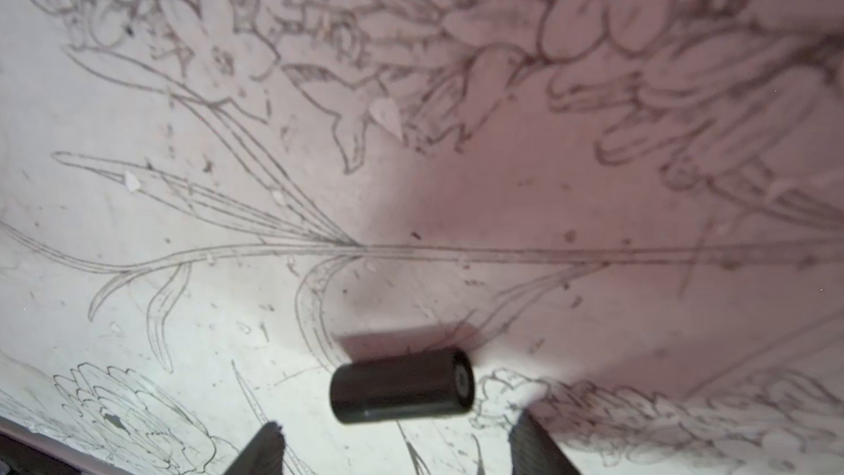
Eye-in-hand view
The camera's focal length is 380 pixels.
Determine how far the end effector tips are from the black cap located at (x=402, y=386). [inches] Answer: About 0.7 inches.
